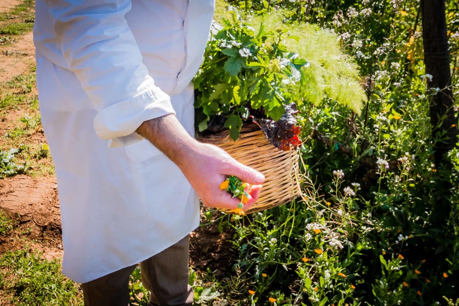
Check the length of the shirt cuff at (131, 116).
0.15 meters, roughly.
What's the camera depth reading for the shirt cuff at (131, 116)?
It's 0.94 meters away.
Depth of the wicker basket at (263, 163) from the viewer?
Somewhere near 1.38 meters.
